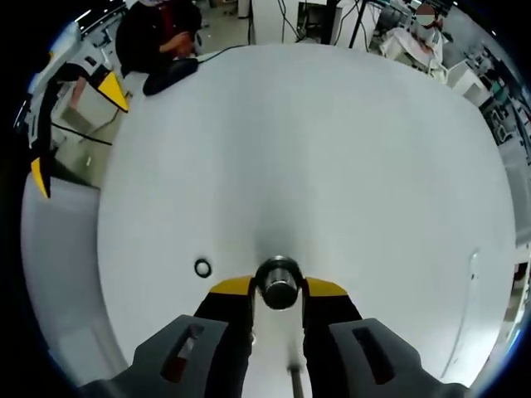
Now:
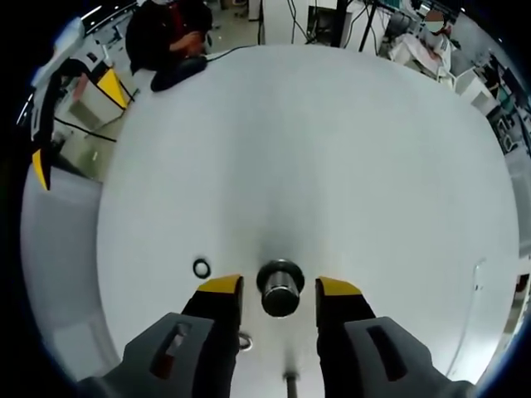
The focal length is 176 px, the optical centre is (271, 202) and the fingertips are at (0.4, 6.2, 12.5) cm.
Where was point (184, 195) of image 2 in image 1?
[183, 197]
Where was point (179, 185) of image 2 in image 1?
[177, 187]
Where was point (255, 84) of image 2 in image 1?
[247, 84]
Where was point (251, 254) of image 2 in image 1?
[250, 253]
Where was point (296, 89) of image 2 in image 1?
[287, 89]
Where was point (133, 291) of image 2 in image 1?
[137, 295]
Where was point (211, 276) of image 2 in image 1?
[216, 276]
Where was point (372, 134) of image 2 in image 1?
[363, 132]
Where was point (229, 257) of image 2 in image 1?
[229, 256]
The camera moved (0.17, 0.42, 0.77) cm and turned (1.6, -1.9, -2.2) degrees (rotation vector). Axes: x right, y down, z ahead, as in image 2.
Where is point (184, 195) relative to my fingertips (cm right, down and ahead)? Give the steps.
Match in image 1: (183, 197)
Lens distortion: small
With the camera's turn undone = (183, 197) rotated by (-1.6, 1.9, 2.2) degrees = (190, 199)
Parallax in x = 190 - 184 = 6 px, too small to triangulate
Estimated depth ≈ 16.3 cm
Right of the camera ≈ -8.8 cm
Down from the camera ≈ -0.8 cm
Offset = (right, down, depth) - fingertips = (-8.8, -0.8, 16.3) - (0.4, 6.2, 12.5) = (-9.2, -7.0, 3.8) cm
If I closed now, would that point be between the fingertips? no
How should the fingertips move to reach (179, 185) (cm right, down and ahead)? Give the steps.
Match in image 1: (177, 187)
Lens distortion: small
With the camera's turn undone = (177, 187) rotated by (-1.6, 1.9, 2.2) degrees = (185, 189)
Parallax in x = 185 - 179 = 6 px, too small to triangulate
Estimated depth ≈ 16.7 cm
Right of the camera ≈ -9.6 cm
Down from the camera ≈ -1.8 cm
Offset = (right, down, depth) - fingertips = (-9.6, -1.8, 16.7) - (0.4, 6.2, 12.5) = (-10.0, -8.0, 4.2) cm
If I closed now, would that point be between the fingertips? no
